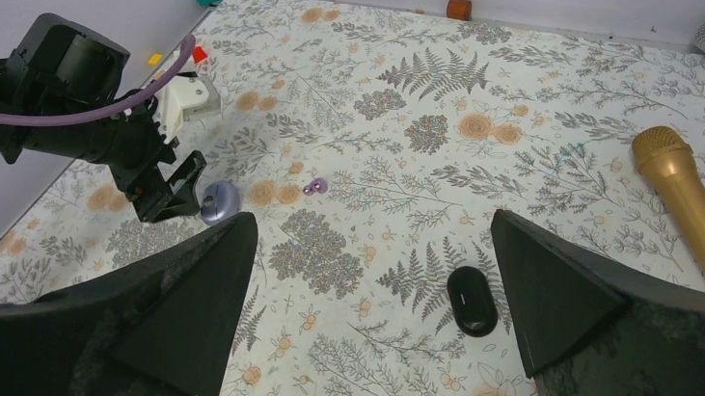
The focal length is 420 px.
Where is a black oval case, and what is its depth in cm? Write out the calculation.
Location: (467, 289)
Edge pixels: (461, 268), (482, 335)
Size in pixels = √((482 − 461)² + (335 − 268)²) = 70 px
Real size ≈ 6.3 cm
Distance from the camera = focal length × real size / size in pixels = 420 × 6.3 / 70 = 37.8 cm
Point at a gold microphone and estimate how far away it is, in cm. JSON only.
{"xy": [663, 154], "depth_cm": 39.6}
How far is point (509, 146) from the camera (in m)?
0.492
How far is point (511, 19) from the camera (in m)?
0.610
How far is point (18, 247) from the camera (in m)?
0.621
